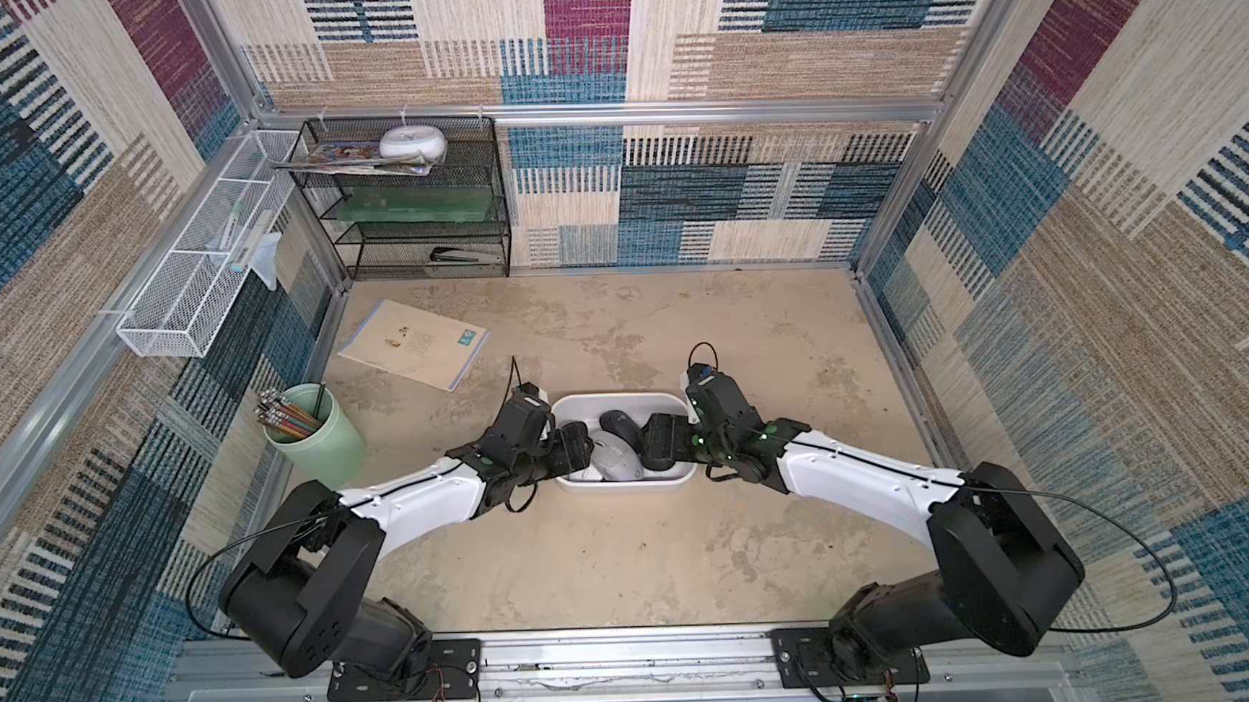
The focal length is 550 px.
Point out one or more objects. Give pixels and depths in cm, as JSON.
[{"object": "beige booklet", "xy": [423, 347], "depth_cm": 109.7}]
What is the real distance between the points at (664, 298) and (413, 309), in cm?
53.8
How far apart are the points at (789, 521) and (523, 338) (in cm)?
58.9
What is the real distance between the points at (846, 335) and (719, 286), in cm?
27.6
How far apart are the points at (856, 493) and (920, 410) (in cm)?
63.7
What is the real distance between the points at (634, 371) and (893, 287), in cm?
59.2
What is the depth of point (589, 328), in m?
1.132
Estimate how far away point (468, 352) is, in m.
1.089
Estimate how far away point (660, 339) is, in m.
1.118
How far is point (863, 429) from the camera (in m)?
0.979
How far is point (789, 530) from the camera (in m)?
0.868
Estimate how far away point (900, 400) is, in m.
1.016
